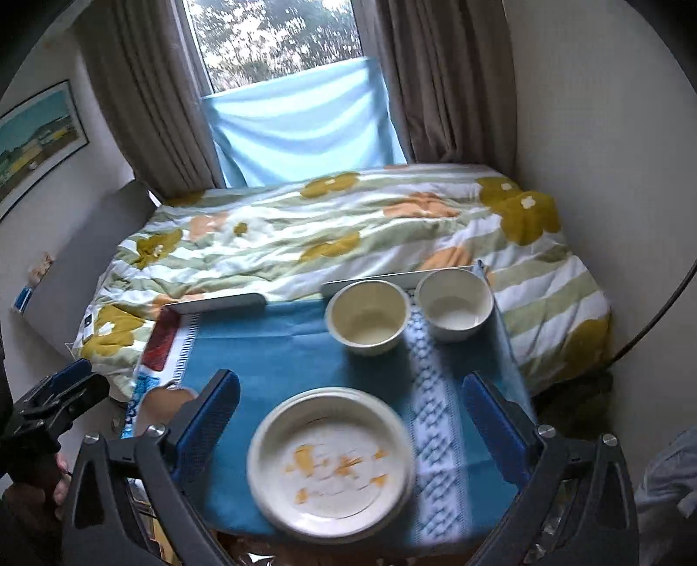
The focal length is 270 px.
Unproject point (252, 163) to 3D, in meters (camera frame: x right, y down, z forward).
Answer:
(-0.590, -0.801, 1.396)

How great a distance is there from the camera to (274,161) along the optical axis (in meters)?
1.390

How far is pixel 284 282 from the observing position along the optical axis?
753 millimetres

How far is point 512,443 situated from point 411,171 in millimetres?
1226

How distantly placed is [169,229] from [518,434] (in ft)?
4.915

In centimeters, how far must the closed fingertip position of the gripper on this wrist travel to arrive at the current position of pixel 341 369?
25.9

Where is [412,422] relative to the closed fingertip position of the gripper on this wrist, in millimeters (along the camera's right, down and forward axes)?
(77, 123, 174)

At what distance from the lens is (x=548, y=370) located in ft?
1.732

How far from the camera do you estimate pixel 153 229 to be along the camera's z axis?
3.640 feet

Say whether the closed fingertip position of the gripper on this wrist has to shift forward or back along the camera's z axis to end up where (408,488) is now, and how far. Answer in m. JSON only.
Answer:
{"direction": "forward", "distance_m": 0.091}

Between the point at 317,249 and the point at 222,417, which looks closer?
the point at 222,417

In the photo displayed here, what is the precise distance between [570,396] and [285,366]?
0.979 metres

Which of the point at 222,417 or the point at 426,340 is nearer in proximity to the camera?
the point at 222,417

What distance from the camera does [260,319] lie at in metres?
0.468

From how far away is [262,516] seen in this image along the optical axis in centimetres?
24.1

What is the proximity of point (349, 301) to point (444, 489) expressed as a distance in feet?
0.961

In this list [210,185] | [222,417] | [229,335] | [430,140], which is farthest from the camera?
[210,185]

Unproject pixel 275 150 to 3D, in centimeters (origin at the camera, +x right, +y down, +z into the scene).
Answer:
(-43.0, -84.5, 134.3)

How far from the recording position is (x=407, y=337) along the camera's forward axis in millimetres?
394

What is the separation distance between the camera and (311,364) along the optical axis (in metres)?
0.393

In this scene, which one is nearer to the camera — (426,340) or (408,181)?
(426,340)

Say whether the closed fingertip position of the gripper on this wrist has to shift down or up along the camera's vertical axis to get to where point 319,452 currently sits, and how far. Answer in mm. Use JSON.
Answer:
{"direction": "down", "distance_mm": 150}

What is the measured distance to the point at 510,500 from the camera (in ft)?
0.663

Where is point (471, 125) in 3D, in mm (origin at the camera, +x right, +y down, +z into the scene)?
(617, -872, 1056)

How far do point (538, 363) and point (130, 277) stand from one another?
1.473 meters

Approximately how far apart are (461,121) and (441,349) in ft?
4.110

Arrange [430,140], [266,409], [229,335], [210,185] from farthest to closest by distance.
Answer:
[210,185] → [430,140] → [229,335] → [266,409]
